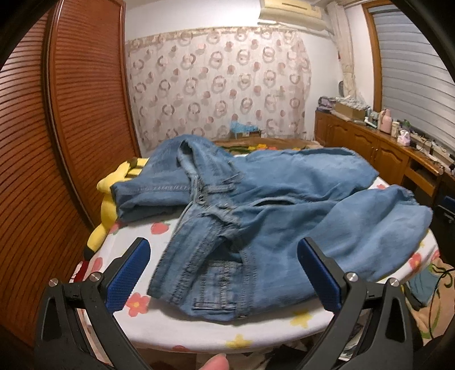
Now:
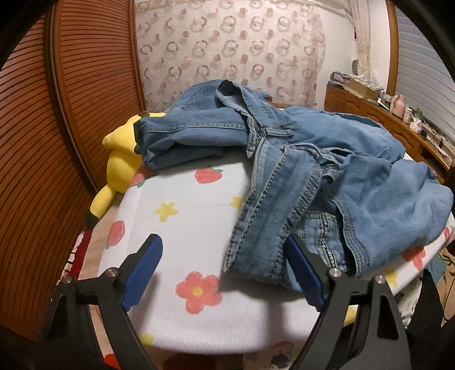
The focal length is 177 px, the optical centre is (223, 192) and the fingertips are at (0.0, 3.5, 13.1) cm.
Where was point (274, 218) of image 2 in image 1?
[173, 268]
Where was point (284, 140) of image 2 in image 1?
[225, 194]
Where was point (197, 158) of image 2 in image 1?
[153, 214]
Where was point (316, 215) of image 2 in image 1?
[218, 264]
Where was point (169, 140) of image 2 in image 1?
[130, 202]
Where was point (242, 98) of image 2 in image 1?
[193, 158]
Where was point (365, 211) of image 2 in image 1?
[283, 257]
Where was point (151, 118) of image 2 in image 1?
[121, 183]
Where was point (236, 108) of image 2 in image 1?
[186, 169]
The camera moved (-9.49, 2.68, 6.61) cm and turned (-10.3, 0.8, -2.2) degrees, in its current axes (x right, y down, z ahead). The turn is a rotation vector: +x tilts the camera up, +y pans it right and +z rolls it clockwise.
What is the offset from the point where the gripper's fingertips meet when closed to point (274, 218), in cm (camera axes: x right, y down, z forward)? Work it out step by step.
Match in image 1: (173, 268)
Lens distortion: small
Without the rotation = (173, 268) rotated by (10.3, -0.8, 2.2) degrees = (171, 231)
Parallax in x = 171 - 274 = -103 px
Pixels from centre = 171 - 223 = -52 px
Depth = (focal length * move right - pixels from centre * move ahead) / parallax = (177 * (-9.49) - (-52) * 6.61) / (-103) = (-1679.73 - (-343.72)) / (-103) = -1336.01 / (-103) = 13.0 cm
Right of the camera ≈ 3.9 cm
Down from the camera ≈ 2.0 cm
From the fingertips = (right, down, depth) - fingertips = (3.9, 2.0, 13.0) - (0.0, 3.5, 13.1) = (3.9, -1.5, -0.1) cm
Between the fingers? maybe
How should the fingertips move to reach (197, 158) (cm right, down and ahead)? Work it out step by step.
Match in image 1: (153, 214)
Lens distortion: too large to triangulate
Depth ≈ 23.2 cm
Right of the camera ≈ -3.5 cm
Down from the camera ≈ -4.7 cm
From the fingertips = (right, down, depth) - fingertips = (-3.5, -4.7, 23.2) - (0.0, 3.5, 13.1) = (-3.5, -8.2, 10.1) cm
Between the fingers? no
